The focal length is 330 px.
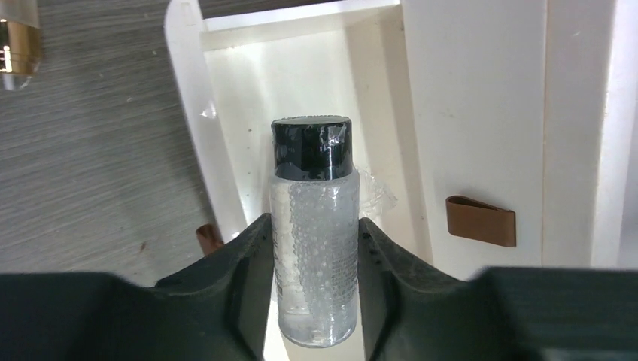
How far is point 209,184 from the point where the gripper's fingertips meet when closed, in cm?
5.3

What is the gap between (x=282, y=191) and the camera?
12.2 cm

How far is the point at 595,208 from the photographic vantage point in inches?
4.86

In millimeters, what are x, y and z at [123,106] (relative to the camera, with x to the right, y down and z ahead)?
(-156, -61, 257)

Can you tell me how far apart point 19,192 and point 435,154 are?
296mm

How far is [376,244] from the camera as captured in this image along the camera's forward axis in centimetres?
10.2

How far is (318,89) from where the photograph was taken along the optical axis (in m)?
0.235

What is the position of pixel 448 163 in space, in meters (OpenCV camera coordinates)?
(0.072, -0.011, 0.180)

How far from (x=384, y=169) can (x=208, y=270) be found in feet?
0.703

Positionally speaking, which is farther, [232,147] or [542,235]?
[232,147]

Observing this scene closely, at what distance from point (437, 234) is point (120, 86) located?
0.260 metres

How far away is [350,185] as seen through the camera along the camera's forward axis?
0.403 ft

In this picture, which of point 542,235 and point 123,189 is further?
point 123,189

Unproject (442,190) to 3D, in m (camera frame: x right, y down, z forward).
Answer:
(0.073, 0.005, 0.191)

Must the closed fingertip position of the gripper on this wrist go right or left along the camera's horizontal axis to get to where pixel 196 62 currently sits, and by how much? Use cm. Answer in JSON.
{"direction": "left", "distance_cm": 5.1}

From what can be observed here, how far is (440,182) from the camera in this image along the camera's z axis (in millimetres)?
190

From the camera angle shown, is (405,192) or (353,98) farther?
(405,192)

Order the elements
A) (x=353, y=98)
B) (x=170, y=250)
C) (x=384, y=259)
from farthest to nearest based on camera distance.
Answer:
(x=170, y=250) → (x=353, y=98) → (x=384, y=259)

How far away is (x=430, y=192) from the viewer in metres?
0.199

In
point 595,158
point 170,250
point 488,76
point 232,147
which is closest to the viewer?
point 595,158

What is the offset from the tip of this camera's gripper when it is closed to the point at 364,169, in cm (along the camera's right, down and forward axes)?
(4.0, -2.9, 11.8)

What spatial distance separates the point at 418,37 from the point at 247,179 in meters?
0.140

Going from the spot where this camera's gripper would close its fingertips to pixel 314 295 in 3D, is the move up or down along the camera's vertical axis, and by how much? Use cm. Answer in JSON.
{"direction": "down", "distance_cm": 2.7}

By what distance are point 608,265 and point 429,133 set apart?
0.098 metres

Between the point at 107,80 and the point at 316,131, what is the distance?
8.60 inches

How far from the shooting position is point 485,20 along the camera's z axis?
0.133 metres

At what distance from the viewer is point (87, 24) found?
23.5cm
